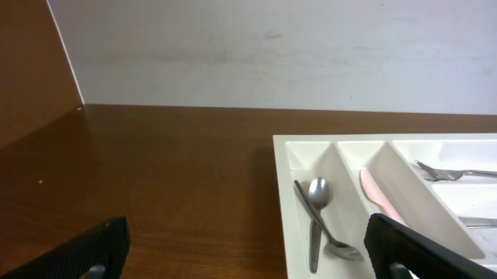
[request] Do you know how far the fingertips are from the metal utensil at <337, 247>, in millimeters?
[reply] Roughly 227 millimeters.
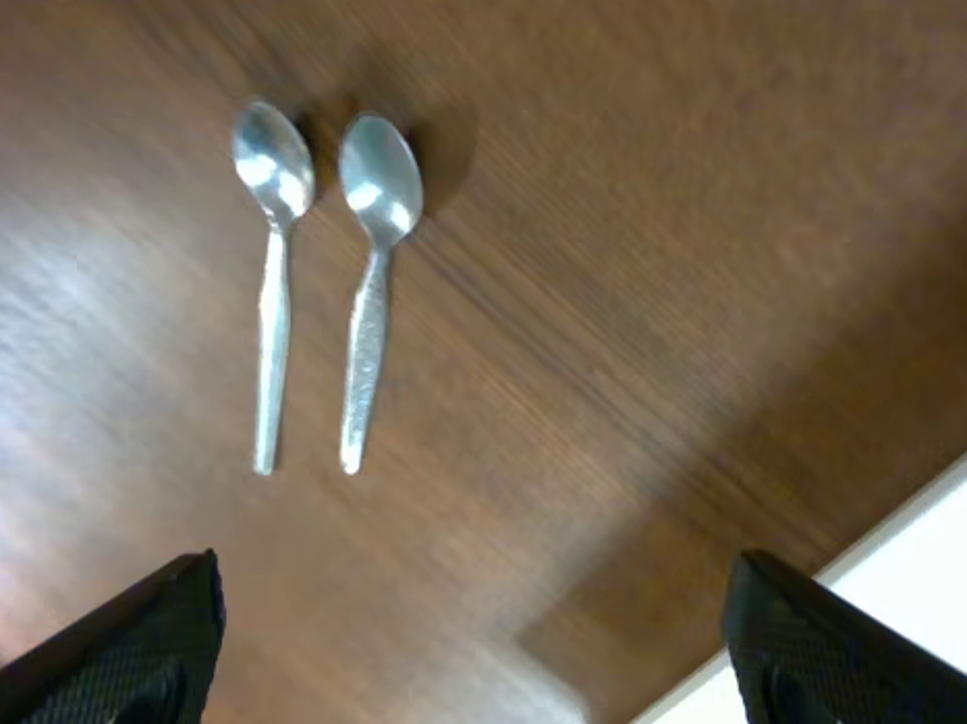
[request] Do you know how far the fingertips are from the metal handle at <372, 297>, in millimeters?
[reply] Roughly 157 millimeters.
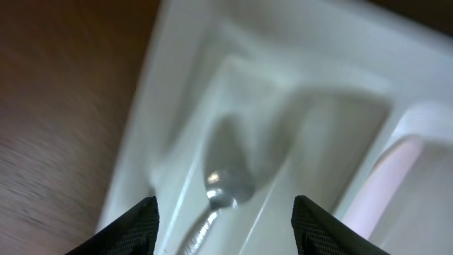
[request] Do you know how far the fingertips are from the metal spoon at <228, 180>, in millimeters?
[reply] Roughly 52 millimeters.
